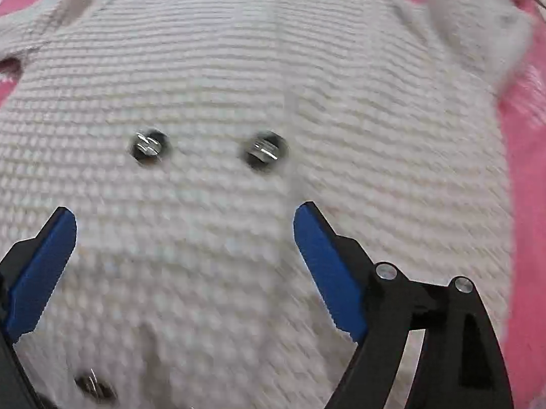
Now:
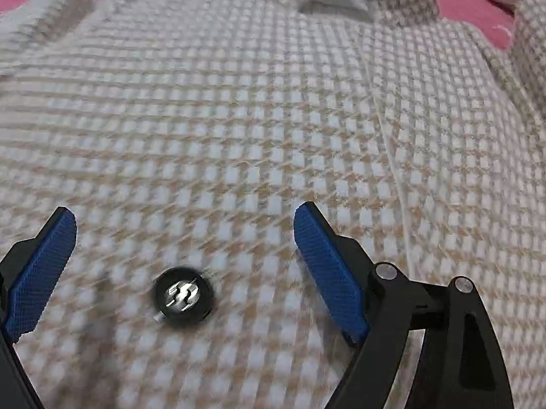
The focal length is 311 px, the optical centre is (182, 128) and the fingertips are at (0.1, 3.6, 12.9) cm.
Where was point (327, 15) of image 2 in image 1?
out of view
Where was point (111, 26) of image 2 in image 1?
[103, 15]
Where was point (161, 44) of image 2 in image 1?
[139, 24]
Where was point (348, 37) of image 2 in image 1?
[274, 7]
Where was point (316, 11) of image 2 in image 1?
out of view
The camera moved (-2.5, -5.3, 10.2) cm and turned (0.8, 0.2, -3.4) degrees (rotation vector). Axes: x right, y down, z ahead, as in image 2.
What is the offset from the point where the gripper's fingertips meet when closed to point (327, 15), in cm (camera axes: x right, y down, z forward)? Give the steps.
Match in image 1: out of view, so can't triangulate
Estimated depth ~ 24.8 cm
Right of the camera ~ 13.3 cm
Down from the camera ~ -10.3 cm
Offset = (right, down, depth) - fingertips = (13.3, -10.3, 24.8) - (0.1, 3.6, 12.9) = (13.2, -13.9, 11.9) cm
Would the fingertips close on that exact spot? no
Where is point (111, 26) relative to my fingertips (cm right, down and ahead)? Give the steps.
Match in image 1: (103, 15)
Lens distortion: too large to triangulate
Estimated depth ~ 26.7 cm
Right of the camera ~ -6.5 cm
Down from the camera ~ -9.3 cm
Offset = (right, down, depth) - fingertips = (-6.5, -9.3, 26.7) - (0.1, 3.6, 12.9) = (-6.6, -12.9, 13.8) cm
Would the fingertips close on that exact spot? no
